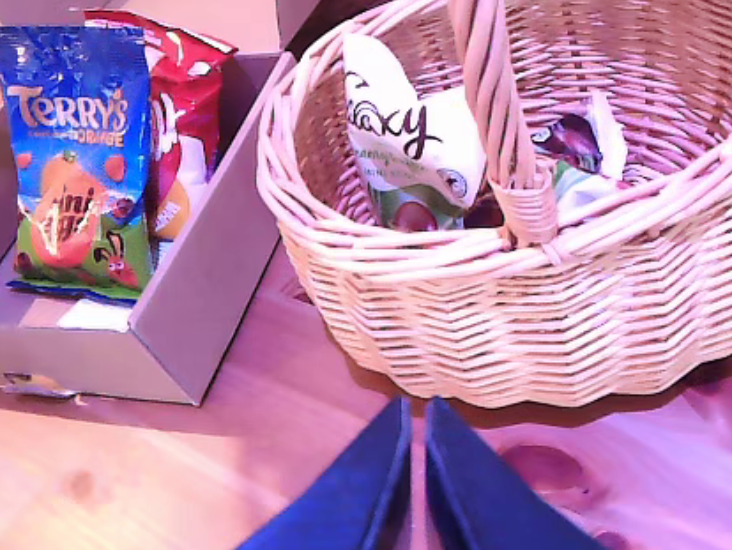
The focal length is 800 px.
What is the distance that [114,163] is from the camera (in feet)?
1.484

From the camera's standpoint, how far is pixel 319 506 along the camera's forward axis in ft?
0.310

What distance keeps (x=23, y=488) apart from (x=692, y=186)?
339mm

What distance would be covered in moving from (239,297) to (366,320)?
139 mm

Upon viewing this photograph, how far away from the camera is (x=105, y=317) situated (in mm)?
463

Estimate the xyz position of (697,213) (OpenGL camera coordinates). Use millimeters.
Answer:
(103, 19, -245)

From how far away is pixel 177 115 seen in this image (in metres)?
0.453

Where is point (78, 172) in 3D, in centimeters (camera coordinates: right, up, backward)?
(-16.3, 5.9, -46.4)

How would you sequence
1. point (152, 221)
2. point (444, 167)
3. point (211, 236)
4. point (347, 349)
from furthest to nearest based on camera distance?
point (152, 221), point (211, 236), point (347, 349), point (444, 167)

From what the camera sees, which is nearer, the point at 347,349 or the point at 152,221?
the point at 347,349

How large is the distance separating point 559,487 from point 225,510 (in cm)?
14.7

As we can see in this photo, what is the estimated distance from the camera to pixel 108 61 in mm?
436

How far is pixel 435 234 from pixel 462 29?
9.1 cm

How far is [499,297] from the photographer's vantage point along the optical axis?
10.67 inches

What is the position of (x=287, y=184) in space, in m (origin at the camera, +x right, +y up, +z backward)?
(-0.030, 0.034, -0.304)

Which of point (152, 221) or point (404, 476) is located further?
point (152, 221)

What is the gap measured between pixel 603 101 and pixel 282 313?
197 millimetres

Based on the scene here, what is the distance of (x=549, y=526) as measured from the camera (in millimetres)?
89

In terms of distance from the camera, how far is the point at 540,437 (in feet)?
1.096

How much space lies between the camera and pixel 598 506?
12.16 inches

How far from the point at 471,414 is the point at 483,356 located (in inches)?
2.45

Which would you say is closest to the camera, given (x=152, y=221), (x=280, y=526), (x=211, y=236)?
(x=280, y=526)

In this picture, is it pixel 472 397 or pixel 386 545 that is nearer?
pixel 386 545
